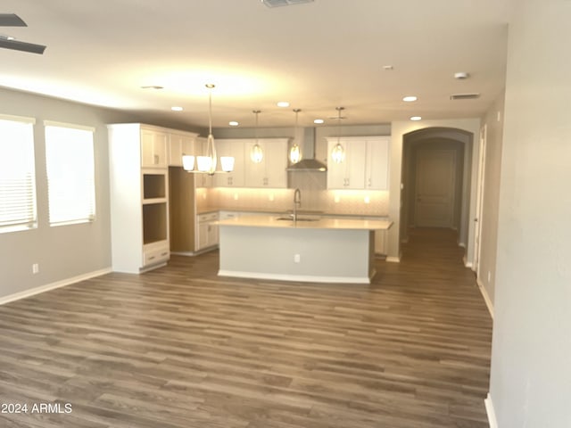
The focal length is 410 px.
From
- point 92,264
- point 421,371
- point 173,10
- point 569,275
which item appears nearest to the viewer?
point 569,275

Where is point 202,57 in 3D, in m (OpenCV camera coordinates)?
(-0.74, -1.40, 3.64)

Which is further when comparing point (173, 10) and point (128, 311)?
point (128, 311)

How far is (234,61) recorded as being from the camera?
3.77m

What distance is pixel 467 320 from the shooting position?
467 cm

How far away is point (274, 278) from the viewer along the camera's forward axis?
6.50 metres

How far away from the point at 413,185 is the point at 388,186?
523 centimetres

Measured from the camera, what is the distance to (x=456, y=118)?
7.18 metres

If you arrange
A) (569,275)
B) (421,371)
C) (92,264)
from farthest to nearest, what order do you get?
(92,264) > (421,371) > (569,275)

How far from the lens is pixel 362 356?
146 inches

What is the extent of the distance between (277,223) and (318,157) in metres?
2.88

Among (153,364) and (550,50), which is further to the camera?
(153,364)

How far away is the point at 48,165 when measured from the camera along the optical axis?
5.75m

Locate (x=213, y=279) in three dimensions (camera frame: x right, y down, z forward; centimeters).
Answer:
(-115, 105, 649)

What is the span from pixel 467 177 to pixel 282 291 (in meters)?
5.44

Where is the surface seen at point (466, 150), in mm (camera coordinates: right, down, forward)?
(4361, -1540, 9828)

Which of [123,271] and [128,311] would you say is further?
[123,271]

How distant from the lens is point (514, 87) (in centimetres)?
244

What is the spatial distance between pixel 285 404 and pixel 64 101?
535 cm

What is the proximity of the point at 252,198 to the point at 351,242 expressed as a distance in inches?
146

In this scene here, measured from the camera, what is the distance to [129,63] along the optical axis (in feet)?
12.7

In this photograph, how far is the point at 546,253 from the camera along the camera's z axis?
1.58 meters

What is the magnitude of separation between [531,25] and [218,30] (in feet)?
6.54
